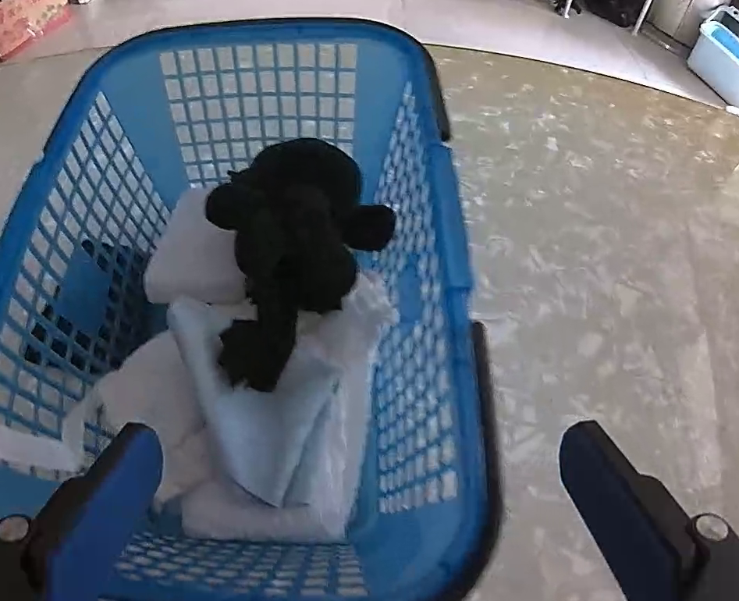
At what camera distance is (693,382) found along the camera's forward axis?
27.9 centimetres

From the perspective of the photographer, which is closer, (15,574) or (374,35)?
(15,574)

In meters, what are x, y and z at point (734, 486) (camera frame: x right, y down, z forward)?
(0.254, 0.132, 0.242)

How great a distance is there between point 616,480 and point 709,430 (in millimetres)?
270

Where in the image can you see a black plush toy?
(293, 247)

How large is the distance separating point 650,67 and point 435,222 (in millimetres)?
1570

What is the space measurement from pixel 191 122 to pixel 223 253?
0.280 feet

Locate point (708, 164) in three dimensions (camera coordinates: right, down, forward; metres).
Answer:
(0.354, -0.139, 0.393)

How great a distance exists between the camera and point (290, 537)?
19.1cm

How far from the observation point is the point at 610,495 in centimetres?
7.9

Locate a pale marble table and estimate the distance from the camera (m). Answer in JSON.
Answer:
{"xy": [631, 241], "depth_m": 0.332}

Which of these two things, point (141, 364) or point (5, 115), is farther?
point (5, 115)

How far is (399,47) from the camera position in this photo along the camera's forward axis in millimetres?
224

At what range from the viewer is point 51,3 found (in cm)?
109.7

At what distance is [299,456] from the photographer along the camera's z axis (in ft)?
0.64

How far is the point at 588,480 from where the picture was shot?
0.288 ft

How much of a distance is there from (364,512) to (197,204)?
19.6 centimetres

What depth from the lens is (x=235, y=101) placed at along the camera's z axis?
0.26m

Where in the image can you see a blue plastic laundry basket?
[437, 381]

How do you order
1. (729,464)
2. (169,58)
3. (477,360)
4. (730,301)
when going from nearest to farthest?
1. (477,360)
2. (169,58)
3. (729,464)
4. (730,301)
